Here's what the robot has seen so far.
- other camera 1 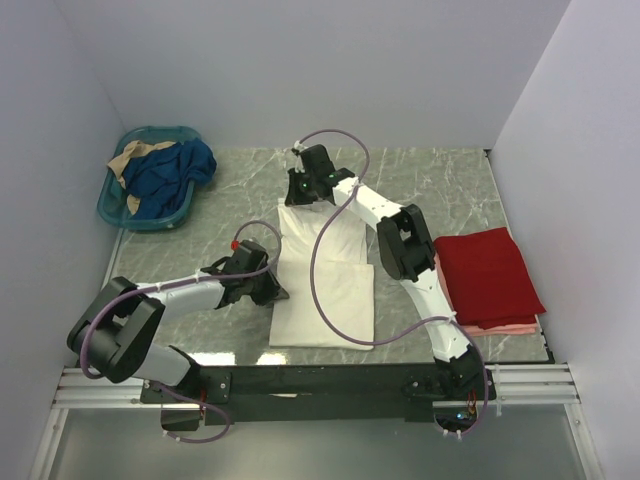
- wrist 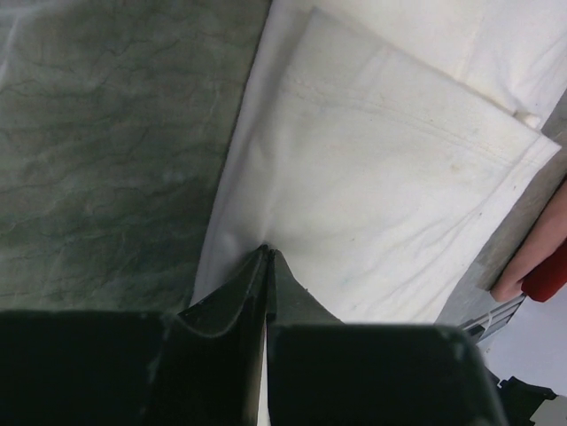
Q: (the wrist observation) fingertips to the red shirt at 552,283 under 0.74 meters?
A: Yep
